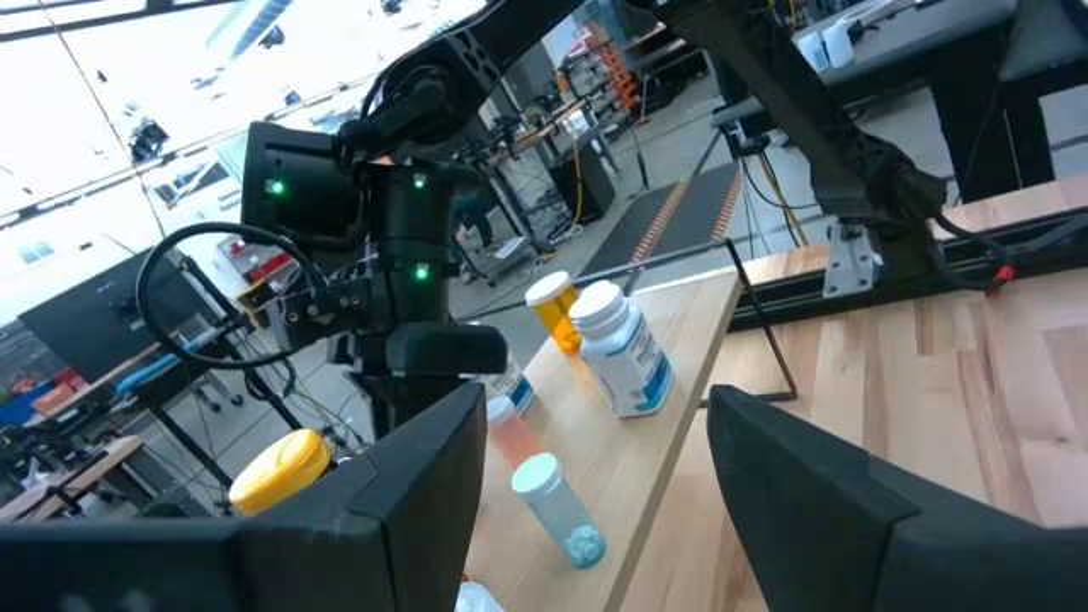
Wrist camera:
If the photo were rotated 180 degrees, would the yellow cap @ (289,466) be to the left or right of the white cap @ (546,289)?
right
Turning the image 90 degrees counterclockwise, in which half would the yellow cap @ (289,466) land, top or bottom?
bottom
With depth measured from the camera, does `depth(the yellow cap @ (289,466)) > depth(the white cap @ (546,289))` hold?
no
If you ran a tape measure from the lens to each object, which of the white cap @ (546,289) or the yellow cap @ (289,466) would give the smaller reading?
the yellow cap
